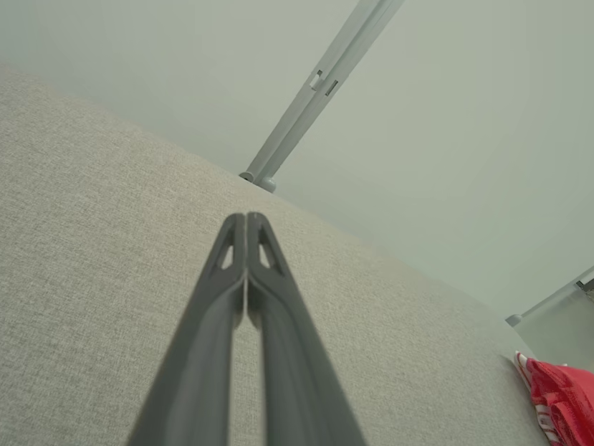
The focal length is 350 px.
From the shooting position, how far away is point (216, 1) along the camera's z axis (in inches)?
22.68

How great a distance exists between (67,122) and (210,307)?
1.131 feet

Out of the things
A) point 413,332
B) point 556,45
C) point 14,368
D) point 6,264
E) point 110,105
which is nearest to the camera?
point 14,368

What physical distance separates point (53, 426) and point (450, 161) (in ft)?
2.889

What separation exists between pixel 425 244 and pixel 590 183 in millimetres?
406

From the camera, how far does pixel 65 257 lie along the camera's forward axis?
0.210 meters

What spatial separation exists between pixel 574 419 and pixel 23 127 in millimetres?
642

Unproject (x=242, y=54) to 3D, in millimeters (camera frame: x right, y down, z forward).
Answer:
(-100, -320, 636)

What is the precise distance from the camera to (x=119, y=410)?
176 mm

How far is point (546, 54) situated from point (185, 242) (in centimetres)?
81.3

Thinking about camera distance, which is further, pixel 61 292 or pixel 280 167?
pixel 280 167

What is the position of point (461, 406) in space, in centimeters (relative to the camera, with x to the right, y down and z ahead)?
(16.0, 18.1, 37.9)

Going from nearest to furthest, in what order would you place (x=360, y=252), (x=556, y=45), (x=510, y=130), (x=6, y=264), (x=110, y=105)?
1. (x=6, y=264)
2. (x=360, y=252)
3. (x=110, y=105)
4. (x=556, y=45)
5. (x=510, y=130)

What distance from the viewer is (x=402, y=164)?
2.782 feet

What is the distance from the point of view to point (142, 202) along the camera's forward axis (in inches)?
11.55

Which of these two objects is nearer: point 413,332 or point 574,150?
point 413,332

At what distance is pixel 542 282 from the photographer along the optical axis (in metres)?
1.154

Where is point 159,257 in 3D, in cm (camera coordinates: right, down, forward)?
(-10.7, 2.7, 26.3)

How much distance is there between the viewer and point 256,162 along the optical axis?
78.3 cm

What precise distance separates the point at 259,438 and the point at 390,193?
29.49 inches

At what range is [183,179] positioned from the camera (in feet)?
1.201

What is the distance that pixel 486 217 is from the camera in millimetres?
976
